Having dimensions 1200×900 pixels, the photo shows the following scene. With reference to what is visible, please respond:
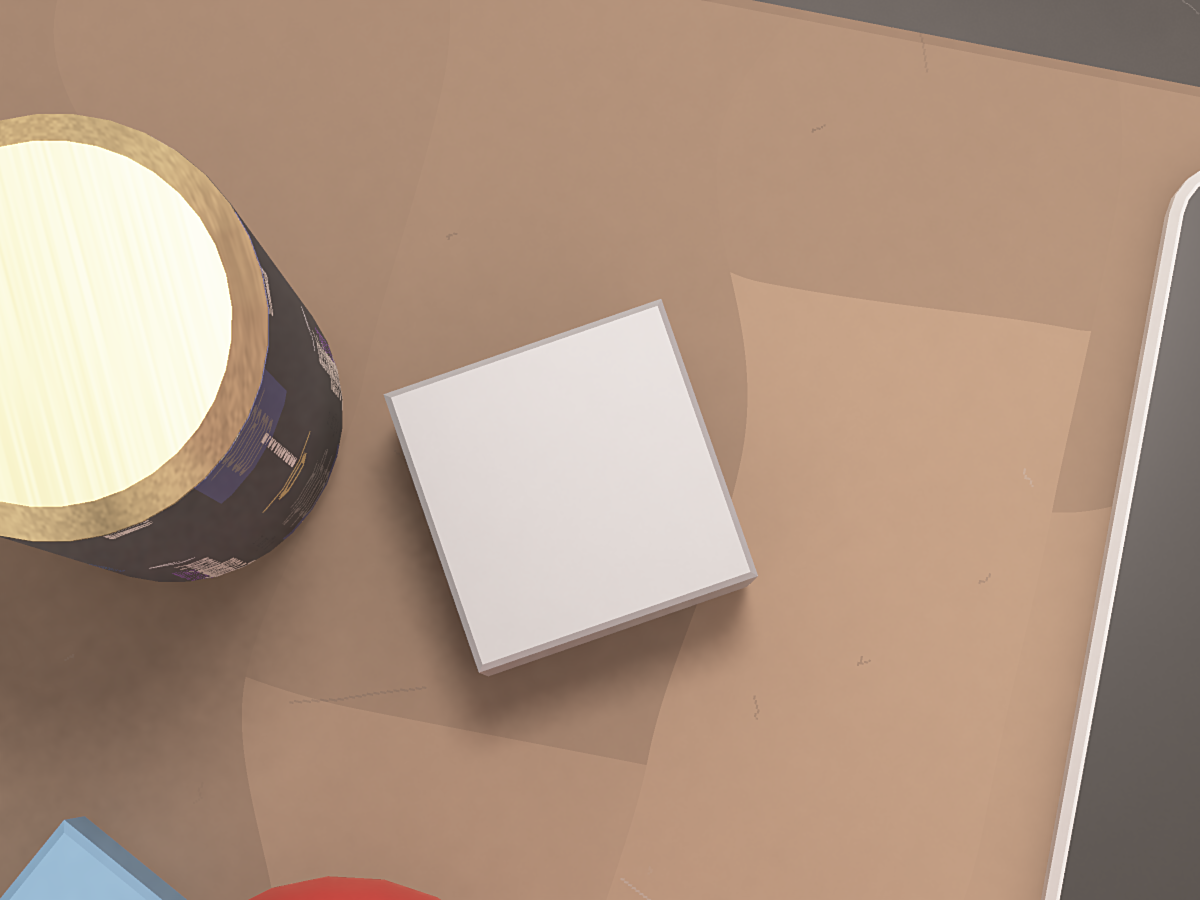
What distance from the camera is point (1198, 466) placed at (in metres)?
0.56

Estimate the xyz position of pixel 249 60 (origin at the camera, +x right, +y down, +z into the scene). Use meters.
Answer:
(-0.056, -0.062, 0.579)

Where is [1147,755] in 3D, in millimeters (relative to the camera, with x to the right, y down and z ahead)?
(85, 47, 562)

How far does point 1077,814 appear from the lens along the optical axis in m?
0.56

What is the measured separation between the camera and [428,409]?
0.53 meters

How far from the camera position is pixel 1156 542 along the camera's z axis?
0.56 m

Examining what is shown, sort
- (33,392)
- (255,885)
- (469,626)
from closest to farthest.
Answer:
1. (33,392)
2. (469,626)
3. (255,885)

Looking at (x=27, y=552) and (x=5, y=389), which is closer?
(x=5, y=389)

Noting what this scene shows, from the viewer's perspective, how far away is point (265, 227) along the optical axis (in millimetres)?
577

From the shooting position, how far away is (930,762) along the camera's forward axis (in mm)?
570

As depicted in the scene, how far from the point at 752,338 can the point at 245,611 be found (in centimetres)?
9.1

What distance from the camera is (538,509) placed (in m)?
0.53

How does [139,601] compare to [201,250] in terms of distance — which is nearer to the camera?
[201,250]

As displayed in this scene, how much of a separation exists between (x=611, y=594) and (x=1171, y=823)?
10.0cm

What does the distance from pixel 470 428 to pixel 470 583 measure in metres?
0.02

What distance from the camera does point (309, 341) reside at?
513 mm

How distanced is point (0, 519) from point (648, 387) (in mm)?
122

